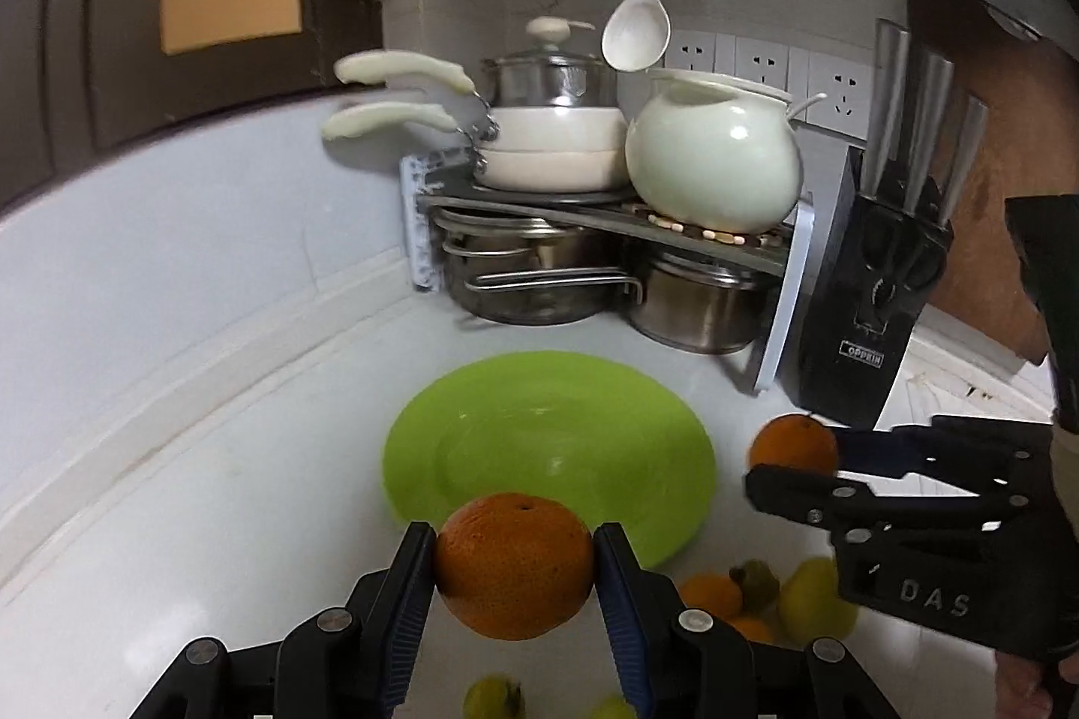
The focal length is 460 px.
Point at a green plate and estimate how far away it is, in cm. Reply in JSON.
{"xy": [575, 430], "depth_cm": 33.6}
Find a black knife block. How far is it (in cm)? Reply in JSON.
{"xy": [884, 257], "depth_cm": 24.2}
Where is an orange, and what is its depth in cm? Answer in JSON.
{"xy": [512, 569], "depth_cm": 9.9}
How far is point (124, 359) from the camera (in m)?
0.28
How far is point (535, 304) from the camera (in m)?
0.45
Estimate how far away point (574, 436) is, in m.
0.33
